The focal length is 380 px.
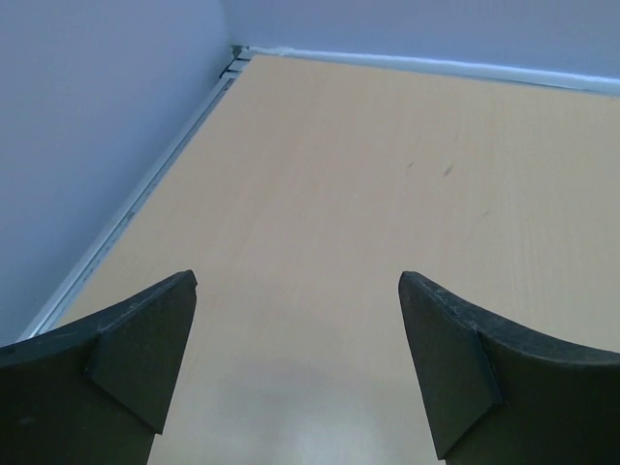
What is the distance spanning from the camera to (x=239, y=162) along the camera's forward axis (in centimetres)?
35.9

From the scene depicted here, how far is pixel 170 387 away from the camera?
0.406ft

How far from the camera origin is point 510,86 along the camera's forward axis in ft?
1.345

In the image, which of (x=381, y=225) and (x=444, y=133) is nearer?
(x=381, y=225)

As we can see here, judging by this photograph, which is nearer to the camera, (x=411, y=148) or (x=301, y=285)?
(x=301, y=285)

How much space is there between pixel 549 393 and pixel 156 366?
0.101 m

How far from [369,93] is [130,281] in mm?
307

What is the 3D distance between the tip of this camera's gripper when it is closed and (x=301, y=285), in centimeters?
12.8

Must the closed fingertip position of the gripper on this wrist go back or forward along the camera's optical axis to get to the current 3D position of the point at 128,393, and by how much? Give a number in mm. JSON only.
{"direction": "back", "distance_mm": 53}

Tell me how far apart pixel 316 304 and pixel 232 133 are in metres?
0.212

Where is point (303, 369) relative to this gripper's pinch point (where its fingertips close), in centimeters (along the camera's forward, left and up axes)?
(9.1, 0.0, -6.7)

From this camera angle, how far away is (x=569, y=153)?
0.343 m

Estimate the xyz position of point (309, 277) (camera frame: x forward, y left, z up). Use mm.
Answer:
(280, 2, -29)

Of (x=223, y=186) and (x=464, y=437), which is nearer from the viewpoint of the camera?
(x=464, y=437)

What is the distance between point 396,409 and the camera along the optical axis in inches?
8.78

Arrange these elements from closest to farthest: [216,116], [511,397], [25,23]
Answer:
[511,397], [25,23], [216,116]

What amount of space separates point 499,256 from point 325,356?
150 millimetres

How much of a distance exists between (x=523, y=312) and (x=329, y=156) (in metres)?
0.207

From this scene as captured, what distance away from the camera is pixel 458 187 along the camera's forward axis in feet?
1.067

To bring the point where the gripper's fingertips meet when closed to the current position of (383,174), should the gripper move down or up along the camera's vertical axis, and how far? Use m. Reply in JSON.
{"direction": "up", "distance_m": 0.073}

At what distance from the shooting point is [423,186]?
0.328 meters

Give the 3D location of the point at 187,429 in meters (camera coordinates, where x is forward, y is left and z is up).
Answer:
(0.222, 0.074, -0.113)

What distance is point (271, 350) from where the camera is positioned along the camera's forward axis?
0.249m

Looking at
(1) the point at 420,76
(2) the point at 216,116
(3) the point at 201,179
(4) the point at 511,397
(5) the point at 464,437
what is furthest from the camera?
(1) the point at 420,76

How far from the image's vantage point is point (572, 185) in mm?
320

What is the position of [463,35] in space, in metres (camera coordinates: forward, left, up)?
(0.416, -0.167, 0.225)

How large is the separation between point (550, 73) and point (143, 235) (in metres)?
0.455
